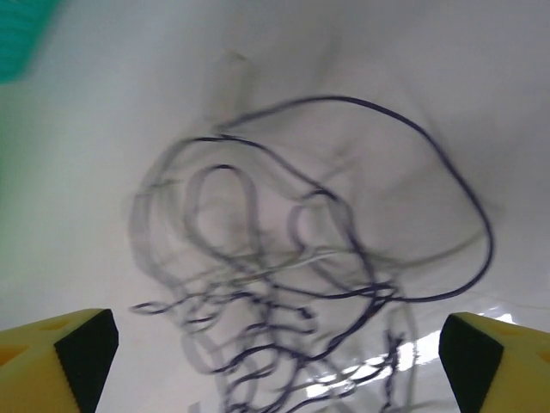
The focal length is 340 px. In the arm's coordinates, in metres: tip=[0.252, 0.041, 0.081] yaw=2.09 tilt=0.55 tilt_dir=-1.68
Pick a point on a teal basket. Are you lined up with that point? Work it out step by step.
Teal basket: pixel (23, 17)
Going straight down, the gripper lands at: (341, 262)
Offset right in the picture ≈ -0.178 m
Offset up in the picture ≈ 0.122 m
Picture right, in the arm's axes = (cos(yaw), sin(yaw)) = (cos(2.09), sin(2.09)) = (-0.496, 0.868)
Picture up, in the arm's axes = (-sin(yaw), cos(yaw)) = (-0.868, -0.496)
Move = offset right · picture right + offset up · picture up = -0.178 · (-0.496, 0.868) + 0.122 · (-0.868, -0.496) = (-0.018, -0.215) m
New position = tip + move = (0.252, 0.041) + (-0.018, -0.215) = (0.234, -0.174) m
Distance to move = √((-0.018)² + (-0.215)²) = 0.216 m
Lined up (within 0.02 m)? 0.216 ≥ 0.02, so no
